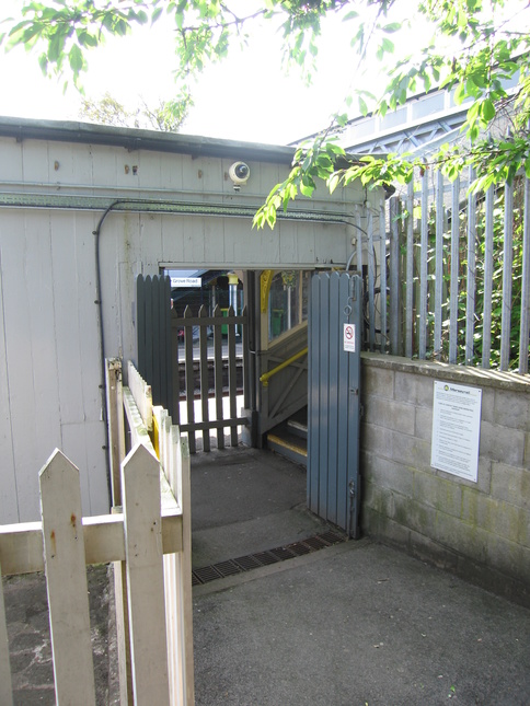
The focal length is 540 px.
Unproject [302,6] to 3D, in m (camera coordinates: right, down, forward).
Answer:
(0.27, -2.49, 3.83)

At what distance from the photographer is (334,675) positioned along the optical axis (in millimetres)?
2957

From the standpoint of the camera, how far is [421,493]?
164 inches

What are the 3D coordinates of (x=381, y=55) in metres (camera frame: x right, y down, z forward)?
(0.78, -1.99, 3.57)

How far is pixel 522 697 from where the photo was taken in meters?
2.72

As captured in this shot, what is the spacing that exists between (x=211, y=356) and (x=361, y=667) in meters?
16.2

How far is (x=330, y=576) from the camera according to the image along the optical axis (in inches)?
160

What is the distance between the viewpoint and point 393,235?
4.64 meters

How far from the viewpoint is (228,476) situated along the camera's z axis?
6613 mm

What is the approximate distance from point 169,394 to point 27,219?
1.97 m

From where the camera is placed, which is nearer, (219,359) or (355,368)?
(355,368)

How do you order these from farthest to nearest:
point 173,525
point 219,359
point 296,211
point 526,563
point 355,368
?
1. point 219,359
2. point 296,211
3. point 355,368
4. point 526,563
5. point 173,525

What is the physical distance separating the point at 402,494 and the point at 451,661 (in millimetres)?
1435

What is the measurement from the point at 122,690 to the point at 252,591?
1434 mm

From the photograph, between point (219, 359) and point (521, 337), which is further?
point (219, 359)

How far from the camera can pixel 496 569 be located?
3625 mm

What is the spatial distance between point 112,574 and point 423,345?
311 centimetres

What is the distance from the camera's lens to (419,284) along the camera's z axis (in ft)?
15.1

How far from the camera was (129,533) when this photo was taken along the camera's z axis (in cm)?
142

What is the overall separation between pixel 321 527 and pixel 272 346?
3.14 meters

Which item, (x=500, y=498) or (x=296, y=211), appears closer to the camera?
(x=500, y=498)

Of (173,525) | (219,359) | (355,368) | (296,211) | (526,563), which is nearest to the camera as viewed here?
(173,525)

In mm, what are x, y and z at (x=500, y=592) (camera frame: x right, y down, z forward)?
(1588, 1614, 3602)
